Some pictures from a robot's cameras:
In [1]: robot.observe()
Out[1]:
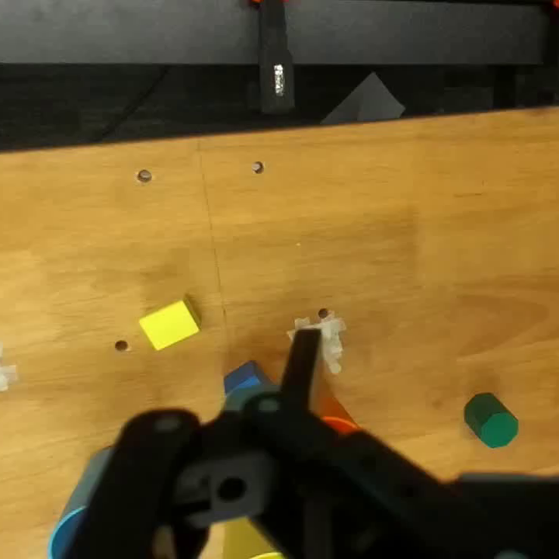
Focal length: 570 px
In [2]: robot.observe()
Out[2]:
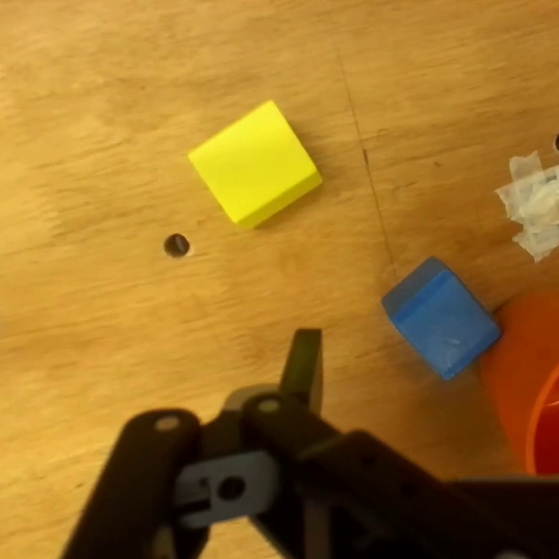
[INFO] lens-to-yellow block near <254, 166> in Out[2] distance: 19.0 centimeters
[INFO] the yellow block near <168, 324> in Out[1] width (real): 2.9 centimeters
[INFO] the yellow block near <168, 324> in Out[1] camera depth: 41.6 centimeters
